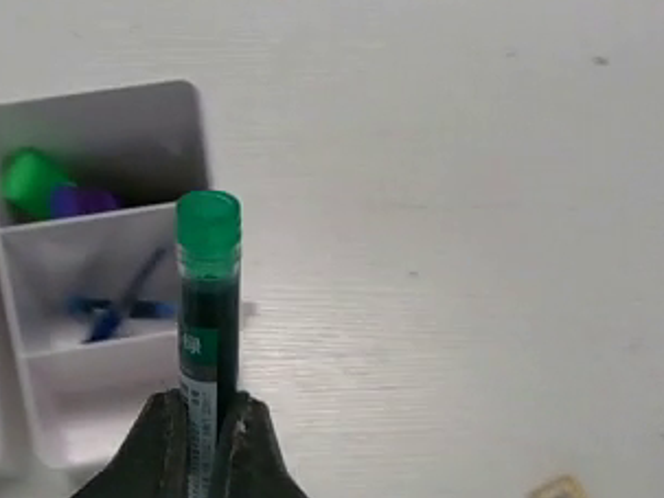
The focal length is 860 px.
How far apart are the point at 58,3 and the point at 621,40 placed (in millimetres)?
349

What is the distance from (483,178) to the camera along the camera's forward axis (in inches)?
20.50

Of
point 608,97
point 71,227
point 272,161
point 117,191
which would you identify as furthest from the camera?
point 608,97

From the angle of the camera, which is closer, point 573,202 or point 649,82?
point 573,202

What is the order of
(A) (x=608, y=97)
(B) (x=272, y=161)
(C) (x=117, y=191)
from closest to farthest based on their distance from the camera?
(C) (x=117, y=191) → (B) (x=272, y=161) → (A) (x=608, y=97)

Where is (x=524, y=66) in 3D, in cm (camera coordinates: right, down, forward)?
(11.6, -11.0, 55.1)

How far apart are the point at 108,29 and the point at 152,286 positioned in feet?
0.67

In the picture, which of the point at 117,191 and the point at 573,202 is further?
the point at 573,202

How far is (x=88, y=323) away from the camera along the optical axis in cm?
45.1

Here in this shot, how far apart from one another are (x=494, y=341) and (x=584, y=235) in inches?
3.37

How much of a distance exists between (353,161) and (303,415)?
0.502 ft

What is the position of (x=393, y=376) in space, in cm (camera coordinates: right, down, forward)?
(3.3, 7.0, 47.2)

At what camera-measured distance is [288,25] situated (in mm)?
540

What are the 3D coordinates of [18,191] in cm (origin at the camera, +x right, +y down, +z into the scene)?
(-14.1, -2.6, 37.8)

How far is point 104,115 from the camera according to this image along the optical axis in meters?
0.38

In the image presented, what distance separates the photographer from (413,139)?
20.61 inches

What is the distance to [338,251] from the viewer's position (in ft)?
1.62

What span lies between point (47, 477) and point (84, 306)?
3.61 inches

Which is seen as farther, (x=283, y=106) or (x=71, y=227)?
(x=283, y=106)

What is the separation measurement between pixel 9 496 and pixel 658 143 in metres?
0.43

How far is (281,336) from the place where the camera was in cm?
47.1

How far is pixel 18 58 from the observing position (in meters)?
0.51

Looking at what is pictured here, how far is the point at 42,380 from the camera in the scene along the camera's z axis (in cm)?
38.7
